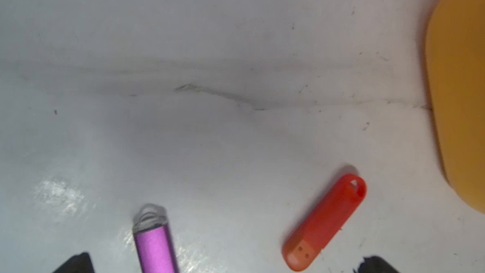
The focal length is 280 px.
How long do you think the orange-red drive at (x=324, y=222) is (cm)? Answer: about 6.4 centimetres
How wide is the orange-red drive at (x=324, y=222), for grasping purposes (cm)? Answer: about 1.9 centimetres
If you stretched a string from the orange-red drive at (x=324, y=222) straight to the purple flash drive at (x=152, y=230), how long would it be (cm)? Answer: about 9.5 centimetres
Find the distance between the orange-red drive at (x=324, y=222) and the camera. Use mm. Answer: about 158 millimetres
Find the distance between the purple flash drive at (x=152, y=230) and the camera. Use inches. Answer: about 5.5 inches
